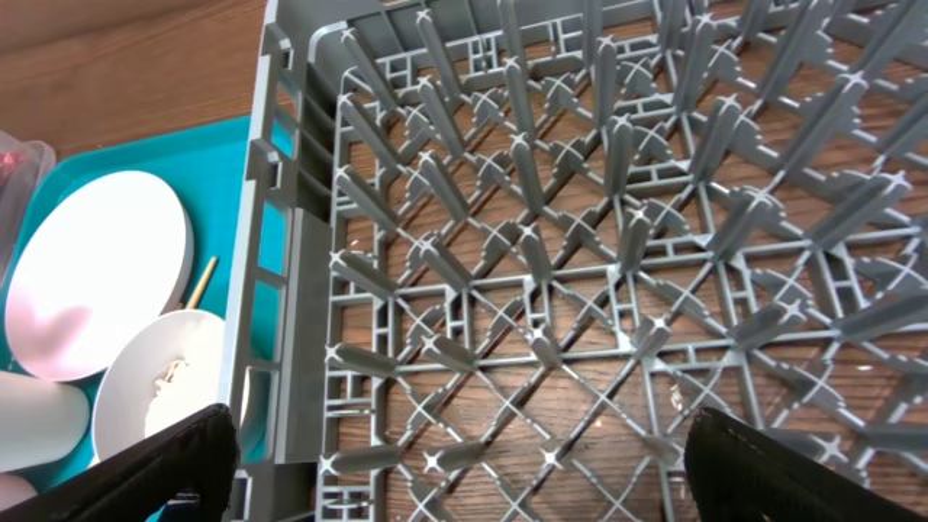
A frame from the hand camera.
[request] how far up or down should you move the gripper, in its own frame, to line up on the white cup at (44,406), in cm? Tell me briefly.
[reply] You'd move 17.0 centimeters down.
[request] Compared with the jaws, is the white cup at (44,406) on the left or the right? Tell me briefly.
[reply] left
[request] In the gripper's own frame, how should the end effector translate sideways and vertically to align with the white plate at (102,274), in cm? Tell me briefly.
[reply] You'd move 31.8 centimeters to the left and 11.3 centimeters down.
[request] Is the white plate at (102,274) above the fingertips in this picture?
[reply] Yes.
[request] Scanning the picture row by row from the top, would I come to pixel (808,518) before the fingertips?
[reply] No.
